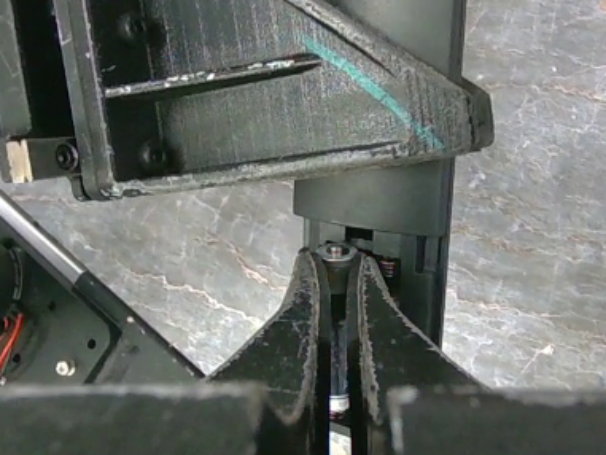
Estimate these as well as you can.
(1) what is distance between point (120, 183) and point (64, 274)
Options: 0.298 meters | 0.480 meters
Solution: 0.298 meters
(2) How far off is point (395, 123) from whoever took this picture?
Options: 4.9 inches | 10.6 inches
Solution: 4.9 inches
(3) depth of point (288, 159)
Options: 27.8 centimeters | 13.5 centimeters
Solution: 13.5 centimeters
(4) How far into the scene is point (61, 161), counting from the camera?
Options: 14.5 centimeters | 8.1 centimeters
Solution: 14.5 centimeters
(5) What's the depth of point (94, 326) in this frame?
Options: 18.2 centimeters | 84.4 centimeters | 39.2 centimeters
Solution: 39.2 centimeters
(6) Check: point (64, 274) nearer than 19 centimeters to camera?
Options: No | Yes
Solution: No
